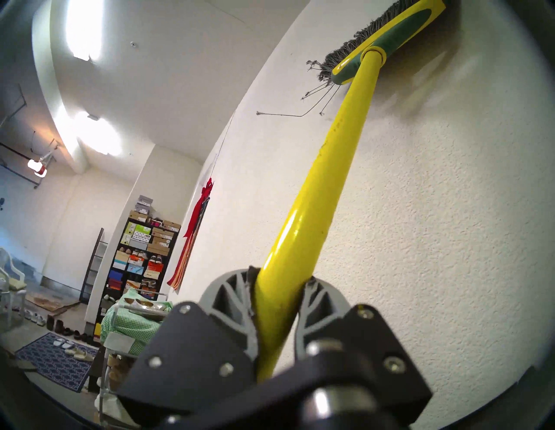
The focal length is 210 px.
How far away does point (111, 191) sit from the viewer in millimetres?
4620

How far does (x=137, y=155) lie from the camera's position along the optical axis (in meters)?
3.96

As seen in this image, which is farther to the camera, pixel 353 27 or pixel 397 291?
pixel 353 27

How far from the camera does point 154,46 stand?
1866mm

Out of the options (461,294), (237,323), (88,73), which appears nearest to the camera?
(237,323)

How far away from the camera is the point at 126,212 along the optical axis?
2911 millimetres

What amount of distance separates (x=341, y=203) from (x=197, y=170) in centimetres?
378.7

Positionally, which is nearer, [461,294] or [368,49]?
[461,294]

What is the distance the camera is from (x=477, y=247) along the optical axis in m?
0.16

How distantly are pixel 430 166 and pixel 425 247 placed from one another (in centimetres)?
9.9

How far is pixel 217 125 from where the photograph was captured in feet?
9.44

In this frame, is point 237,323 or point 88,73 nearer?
point 237,323

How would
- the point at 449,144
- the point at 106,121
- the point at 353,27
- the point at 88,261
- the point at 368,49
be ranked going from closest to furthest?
the point at 449,144
the point at 368,49
the point at 353,27
the point at 106,121
the point at 88,261

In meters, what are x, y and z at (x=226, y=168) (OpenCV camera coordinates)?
(-0.335, -0.299, 1.470)

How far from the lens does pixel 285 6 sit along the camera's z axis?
1.41m

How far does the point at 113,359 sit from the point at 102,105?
360.5 centimetres

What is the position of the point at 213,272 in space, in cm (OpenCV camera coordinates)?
(-25.2, 25.6, 85.6)

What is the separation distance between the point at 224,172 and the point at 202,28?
142.8cm

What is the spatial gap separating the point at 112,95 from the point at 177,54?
4.676 feet

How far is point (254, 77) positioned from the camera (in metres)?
2.11

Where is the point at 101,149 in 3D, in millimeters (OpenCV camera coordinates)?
(-3572, -1278, 3863)

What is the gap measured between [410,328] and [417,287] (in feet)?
0.14

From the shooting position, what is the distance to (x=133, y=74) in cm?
222.7
